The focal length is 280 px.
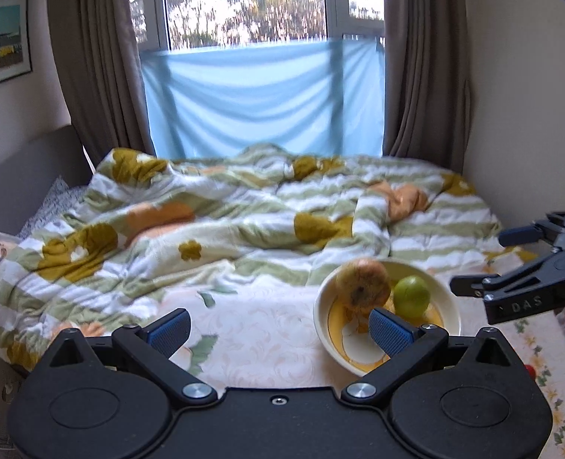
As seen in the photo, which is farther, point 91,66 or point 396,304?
point 91,66

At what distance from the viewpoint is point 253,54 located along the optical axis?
1.21 metres

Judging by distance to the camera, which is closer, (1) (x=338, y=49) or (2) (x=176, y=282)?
(2) (x=176, y=282)

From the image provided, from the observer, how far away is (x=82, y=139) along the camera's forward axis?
47.33 inches

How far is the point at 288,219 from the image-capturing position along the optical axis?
0.78 m

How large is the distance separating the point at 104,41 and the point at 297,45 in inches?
37.87

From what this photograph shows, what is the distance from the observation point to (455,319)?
0.958ft

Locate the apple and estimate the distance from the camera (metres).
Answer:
(361, 285), 0.318 metres

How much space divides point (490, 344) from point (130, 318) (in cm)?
68.9

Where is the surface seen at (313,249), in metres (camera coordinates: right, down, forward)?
(0.082, 0.052, 0.736)

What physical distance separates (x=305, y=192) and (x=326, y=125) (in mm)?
607

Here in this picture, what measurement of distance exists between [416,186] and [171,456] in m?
1.05

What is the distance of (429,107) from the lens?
1167mm

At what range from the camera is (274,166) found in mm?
1126

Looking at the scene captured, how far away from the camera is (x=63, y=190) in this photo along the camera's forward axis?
103.4 centimetres

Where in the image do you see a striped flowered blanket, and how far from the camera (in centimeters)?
(223,230), 76.6 centimeters

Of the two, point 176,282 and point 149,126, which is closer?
point 176,282

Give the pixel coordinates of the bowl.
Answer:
(446, 297)

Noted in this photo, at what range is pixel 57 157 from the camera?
40.91 inches

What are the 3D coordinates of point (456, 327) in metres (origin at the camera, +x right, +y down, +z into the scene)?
(0.218, 0.118, 0.282)
